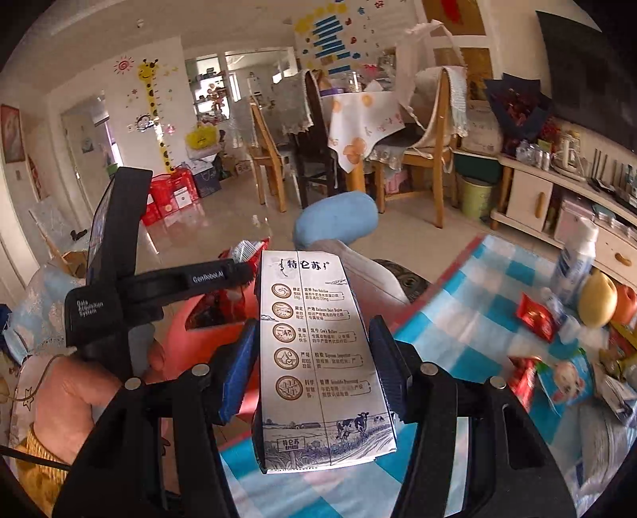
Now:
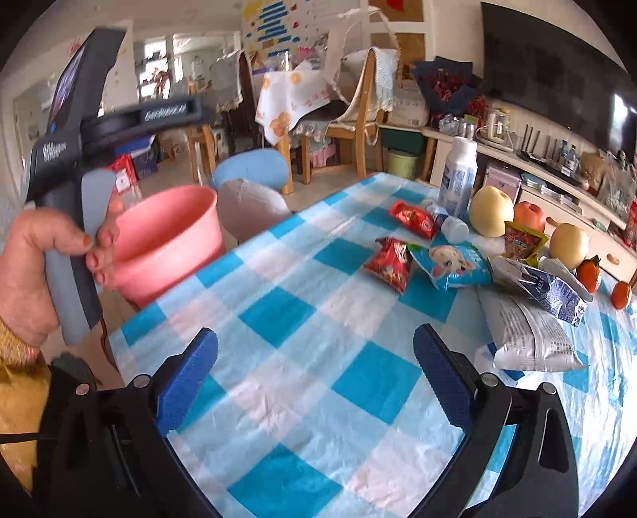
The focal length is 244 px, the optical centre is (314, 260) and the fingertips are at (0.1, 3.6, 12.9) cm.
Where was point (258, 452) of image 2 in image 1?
out of view
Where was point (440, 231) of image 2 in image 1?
[558, 333]
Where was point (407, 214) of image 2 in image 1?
[532, 316]
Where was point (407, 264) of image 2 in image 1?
[534, 388]
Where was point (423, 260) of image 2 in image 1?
[547, 382]
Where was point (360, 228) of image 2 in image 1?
[485, 331]
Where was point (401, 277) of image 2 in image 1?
[527, 402]
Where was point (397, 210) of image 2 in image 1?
[524, 311]
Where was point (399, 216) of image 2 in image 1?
[525, 318]
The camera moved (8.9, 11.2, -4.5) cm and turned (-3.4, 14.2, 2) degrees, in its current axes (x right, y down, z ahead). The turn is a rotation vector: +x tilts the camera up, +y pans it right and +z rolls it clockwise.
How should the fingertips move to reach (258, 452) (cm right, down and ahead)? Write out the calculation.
In image 1: out of view, so can't triangulate
Depth ≈ 12.8 cm
Right of the camera ≈ -3.9 cm
Down from the camera ≈ 13.4 cm
From the fingertips = (right, down, depth) - fingertips = (-3.9, 13.4, 12.8) - (0.1, 3.6, 12.9) = (-4.0, 9.8, -0.1) cm
Between the fingers? no
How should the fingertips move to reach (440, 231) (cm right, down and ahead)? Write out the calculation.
In image 1: (558, 333)
Lens distortion: too large to triangulate
Depth ≈ 31.2 cm
Right of the camera ≈ 17.9 cm
Down from the camera ≈ -4.1 cm
From the fingertips = (right, down, depth) - fingertips = (17.9, -4.1, 31.2) - (0.1, 3.6, 12.9) = (17.8, -7.7, 18.3) cm
Between the fingers? no
